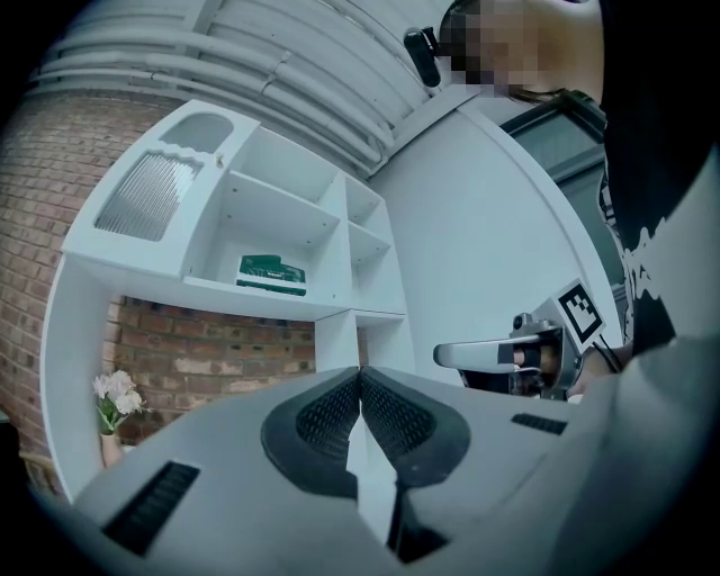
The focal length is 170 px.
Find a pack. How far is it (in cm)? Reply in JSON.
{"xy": [270, 275], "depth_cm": 36.0}
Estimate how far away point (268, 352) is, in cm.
55.4
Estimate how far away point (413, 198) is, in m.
1.150
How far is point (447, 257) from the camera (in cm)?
91.1
